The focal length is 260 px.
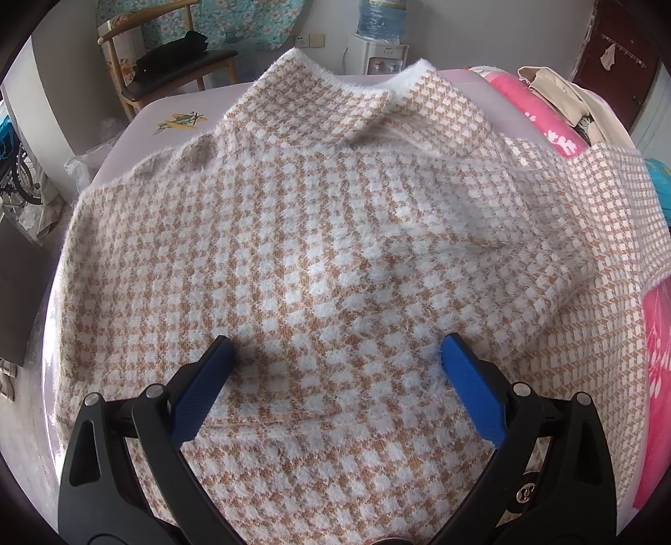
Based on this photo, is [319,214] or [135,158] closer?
[319,214]

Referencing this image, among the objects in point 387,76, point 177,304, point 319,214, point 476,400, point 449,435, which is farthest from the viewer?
point 387,76

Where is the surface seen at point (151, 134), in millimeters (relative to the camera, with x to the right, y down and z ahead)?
(-218, -155, 214)

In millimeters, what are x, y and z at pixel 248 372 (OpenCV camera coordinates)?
(-40, 47, 105)

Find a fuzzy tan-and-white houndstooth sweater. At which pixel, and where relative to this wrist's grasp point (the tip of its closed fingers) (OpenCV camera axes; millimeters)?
(336, 231), offset (-1, -54, 5)

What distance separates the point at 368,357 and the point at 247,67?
151.2cm

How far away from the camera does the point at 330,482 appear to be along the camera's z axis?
8.4 cm

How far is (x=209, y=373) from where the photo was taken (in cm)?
8.3

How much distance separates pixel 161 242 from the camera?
13.1 centimetres

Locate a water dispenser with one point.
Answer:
[380,46]

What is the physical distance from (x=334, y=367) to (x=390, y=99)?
21.0 cm

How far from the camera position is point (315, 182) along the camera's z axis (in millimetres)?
152

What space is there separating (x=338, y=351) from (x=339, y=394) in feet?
0.063

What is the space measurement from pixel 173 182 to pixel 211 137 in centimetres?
6.0

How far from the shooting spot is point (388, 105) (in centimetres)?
18.7

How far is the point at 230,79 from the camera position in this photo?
693 mm

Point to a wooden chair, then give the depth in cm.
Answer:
(166, 81), 51.0 cm

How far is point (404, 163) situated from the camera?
0.530 ft

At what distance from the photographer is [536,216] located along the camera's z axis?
15.2 centimetres

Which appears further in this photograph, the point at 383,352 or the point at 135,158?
the point at 135,158
